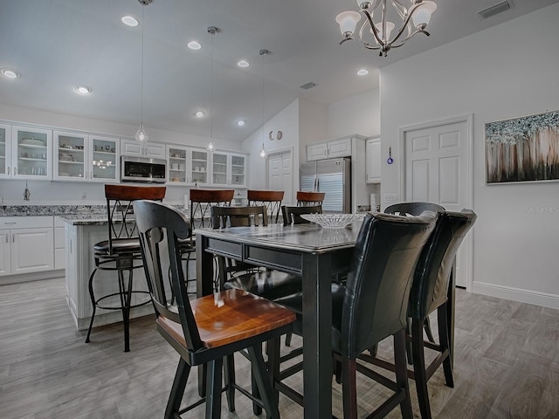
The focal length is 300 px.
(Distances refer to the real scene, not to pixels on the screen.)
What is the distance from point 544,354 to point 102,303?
3292 millimetres

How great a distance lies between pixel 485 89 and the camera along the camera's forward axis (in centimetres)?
340

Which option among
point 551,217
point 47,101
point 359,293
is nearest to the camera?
point 359,293

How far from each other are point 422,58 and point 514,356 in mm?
3526

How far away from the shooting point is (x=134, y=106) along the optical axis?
502 cm

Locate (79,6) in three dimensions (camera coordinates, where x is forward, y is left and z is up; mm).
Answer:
(3244, 2150, 2188)

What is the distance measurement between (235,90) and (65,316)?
4024 mm

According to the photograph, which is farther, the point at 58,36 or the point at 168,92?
the point at 168,92

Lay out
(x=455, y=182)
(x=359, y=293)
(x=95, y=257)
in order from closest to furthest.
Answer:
1. (x=359, y=293)
2. (x=95, y=257)
3. (x=455, y=182)

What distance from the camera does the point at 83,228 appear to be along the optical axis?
94.3 inches

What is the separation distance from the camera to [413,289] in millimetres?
1441

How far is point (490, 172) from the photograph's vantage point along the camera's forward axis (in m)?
3.36

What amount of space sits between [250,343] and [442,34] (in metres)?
4.07

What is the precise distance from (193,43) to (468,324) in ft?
14.3

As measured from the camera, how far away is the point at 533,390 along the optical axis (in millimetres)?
1649

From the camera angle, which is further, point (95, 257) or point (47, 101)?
point (47, 101)

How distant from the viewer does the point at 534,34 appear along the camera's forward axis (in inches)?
121

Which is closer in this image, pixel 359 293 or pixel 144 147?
pixel 359 293

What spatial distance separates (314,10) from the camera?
3213 mm

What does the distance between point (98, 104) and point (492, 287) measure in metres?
6.04

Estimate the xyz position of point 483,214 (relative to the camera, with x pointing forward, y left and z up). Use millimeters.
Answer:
(3436, -2327, -55)

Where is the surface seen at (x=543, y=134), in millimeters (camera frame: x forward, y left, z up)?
(3016, -2646, 748)

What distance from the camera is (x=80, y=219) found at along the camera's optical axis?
2.48 metres
